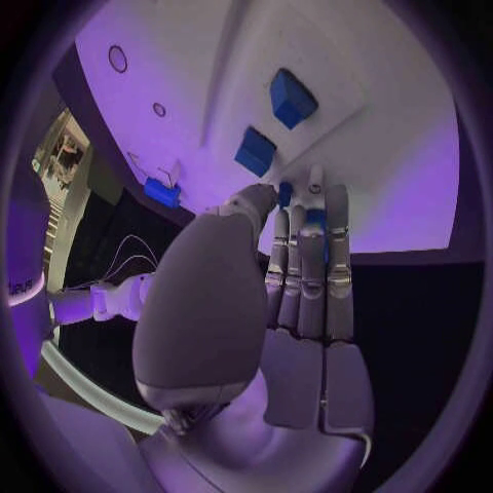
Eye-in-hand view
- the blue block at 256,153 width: 2.1cm
